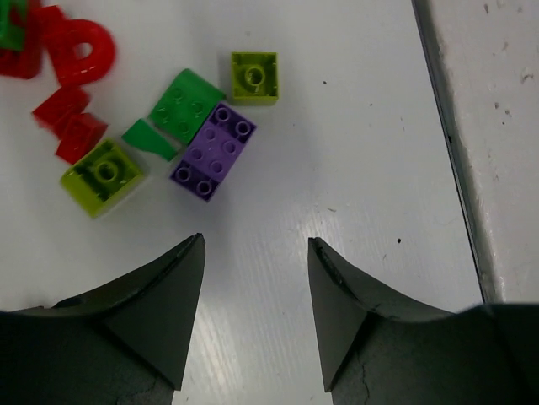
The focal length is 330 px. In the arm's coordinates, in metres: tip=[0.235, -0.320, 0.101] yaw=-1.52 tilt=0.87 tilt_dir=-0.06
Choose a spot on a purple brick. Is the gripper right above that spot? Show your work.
Purple brick: pixel (186, 175)
Where the gripper would land: (244, 225)
Gap right in the picture ≈ -0.041 m
Gap up in the picture ≈ 0.036 m
Picture right, in the arm's axes = (cos(yaw), sin(yaw)) = (cos(-1.52), sin(-1.52)) = (0.051, -0.999)
Picture up, in the arm's axes = (-sin(yaw), cos(yaw)) = (0.999, 0.051)
Move = gap right · picture right + gap up · picture up = -0.041 · (0.051, -0.999) + 0.036 · (0.999, 0.051) = (0.034, 0.043) m
Goal = tip + move = (0.235, -0.320) + (0.034, 0.043) = (0.269, -0.277) m
Length of the move = √(0.034² + 0.043²) = 0.055 m
Lined up (within 0.02 m)? 0.055 ≥ 0.02, so no
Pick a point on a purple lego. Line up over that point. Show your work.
Purple lego: pixel (214, 151)
Where the gripper would land: (244, 225)
Gap right in the picture ≈ -0.022 m
Gap up in the picture ≈ 0.052 m
Picture right, in the arm's axes = (cos(yaw), sin(yaw)) = (cos(-1.52), sin(-1.52)) = (0.051, -0.999)
Picture up, in the arm's axes = (-sin(yaw), cos(yaw)) = (0.999, 0.051)
Move = gap right · picture right + gap up · picture up = -0.022 · (0.051, -0.999) + 0.052 · (0.999, 0.051) = (0.051, 0.025) m
Goal = tip + move = (0.235, -0.320) + (0.051, 0.025) = (0.286, -0.295) m
Length of the move = √(0.051² + 0.025²) = 0.057 m
Lined up before moving (within 0.02 m)? 0.057 ≥ 0.02, so no
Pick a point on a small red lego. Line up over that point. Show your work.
Small red lego: pixel (85, 130)
Where the gripper would land: (244, 225)
Gap right in the picture ≈ -0.106 m
Gap up in the picture ≈ 0.063 m
Picture right, in the arm's axes = (cos(yaw), sin(yaw)) = (cos(-1.52), sin(-1.52)) = (0.051, -0.999)
Picture up, in the arm's axes = (-sin(yaw), cos(yaw)) = (0.999, 0.051)
Move = gap right · picture right + gap up · picture up = -0.106 · (0.051, -0.999) + 0.063 · (0.999, 0.051) = (0.058, 0.109) m
Goal = tip + move = (0.235, -0.320) + (0.058, 0.109) = (0.293, -0.211) m
Length of the move = √(0.058² + 0.109²) = 0.123 m
Lined up before moving (within 0.02 m)? 0.123 ≥ 0.02, so no
